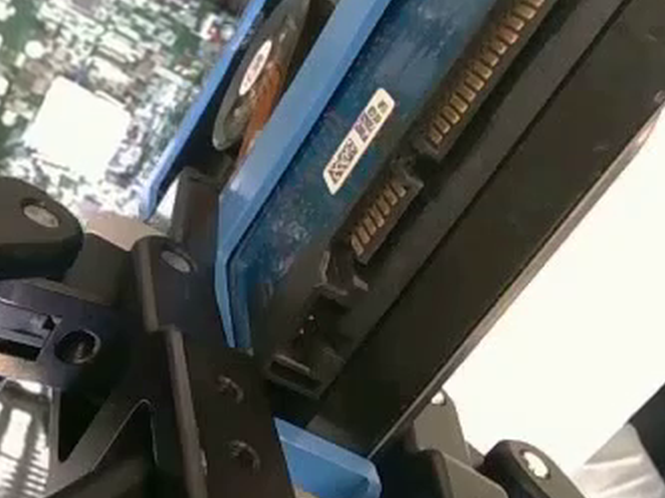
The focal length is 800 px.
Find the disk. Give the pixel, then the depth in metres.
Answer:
[440,103], 0.101 metres

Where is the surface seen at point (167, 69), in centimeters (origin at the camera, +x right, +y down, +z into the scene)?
(-8.9, -9.7, 42.7)

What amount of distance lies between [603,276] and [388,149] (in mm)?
484

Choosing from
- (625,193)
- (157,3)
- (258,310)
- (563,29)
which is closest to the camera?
(563,29)

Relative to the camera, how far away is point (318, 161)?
120mm

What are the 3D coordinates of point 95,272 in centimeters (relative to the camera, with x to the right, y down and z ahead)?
(-3.4, 0.3, 11.1)

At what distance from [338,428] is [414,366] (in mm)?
14

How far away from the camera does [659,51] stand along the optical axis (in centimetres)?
9.2

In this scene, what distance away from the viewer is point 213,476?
0.077m

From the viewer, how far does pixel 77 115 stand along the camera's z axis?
0.428m

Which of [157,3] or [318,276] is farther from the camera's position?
[157,3]

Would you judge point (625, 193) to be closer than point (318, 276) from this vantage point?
No

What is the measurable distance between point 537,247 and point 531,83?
0.064 feet

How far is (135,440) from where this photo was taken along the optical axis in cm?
9.0

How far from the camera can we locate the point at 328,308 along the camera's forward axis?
10.8 cm

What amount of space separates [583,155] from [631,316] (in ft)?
1.700

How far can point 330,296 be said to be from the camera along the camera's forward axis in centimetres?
10.6

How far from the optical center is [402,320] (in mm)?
105
